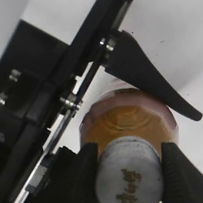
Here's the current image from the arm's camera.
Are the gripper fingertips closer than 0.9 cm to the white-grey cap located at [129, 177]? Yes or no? no
